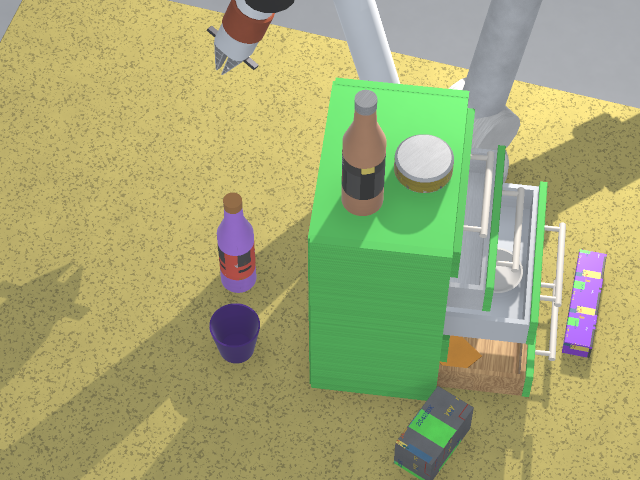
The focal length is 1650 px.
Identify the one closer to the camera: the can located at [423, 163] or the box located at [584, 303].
The nearer one is the can.

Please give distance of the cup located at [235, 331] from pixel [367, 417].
Just about 27 centimetres.

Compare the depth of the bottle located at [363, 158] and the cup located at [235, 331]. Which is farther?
The cup is further.

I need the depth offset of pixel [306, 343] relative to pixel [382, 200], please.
Close to 38 centimetres.

